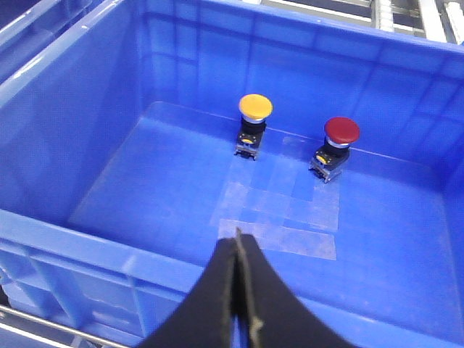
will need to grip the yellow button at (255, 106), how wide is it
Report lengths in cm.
4 cm or so.
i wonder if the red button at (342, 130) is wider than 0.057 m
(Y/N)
N.
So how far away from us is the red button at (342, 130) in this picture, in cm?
It's 39 cm away.
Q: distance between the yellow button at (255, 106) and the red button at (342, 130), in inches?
Best guess: 4 in.
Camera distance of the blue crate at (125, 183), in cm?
Somewhere near 41 cm.
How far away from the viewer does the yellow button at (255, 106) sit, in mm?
About 406 mm from the camera.
